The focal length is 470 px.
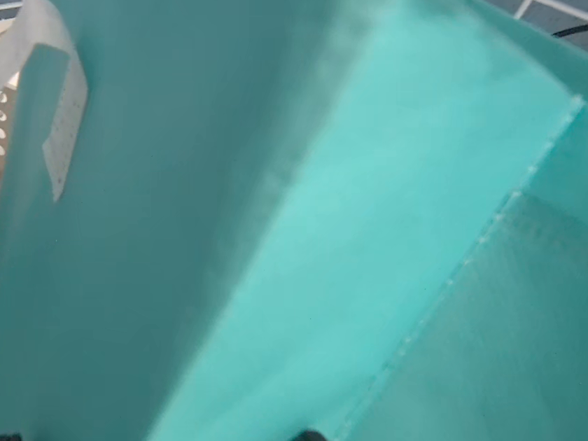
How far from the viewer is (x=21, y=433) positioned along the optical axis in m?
0.09

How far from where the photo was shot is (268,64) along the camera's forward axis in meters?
0.05

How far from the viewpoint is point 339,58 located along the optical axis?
50 mm

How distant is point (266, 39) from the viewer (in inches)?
2.00
